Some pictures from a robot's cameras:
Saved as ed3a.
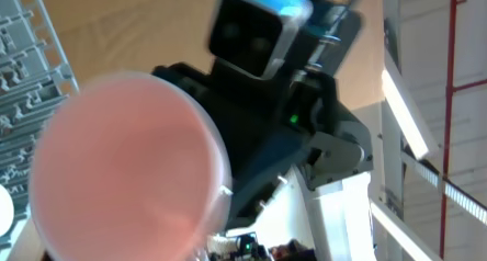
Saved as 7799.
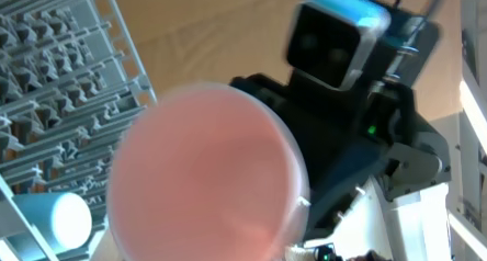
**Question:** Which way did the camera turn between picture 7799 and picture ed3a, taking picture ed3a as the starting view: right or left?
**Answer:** left

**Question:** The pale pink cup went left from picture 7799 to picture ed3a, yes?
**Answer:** yes

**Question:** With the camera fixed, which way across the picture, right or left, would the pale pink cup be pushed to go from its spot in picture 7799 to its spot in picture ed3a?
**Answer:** left

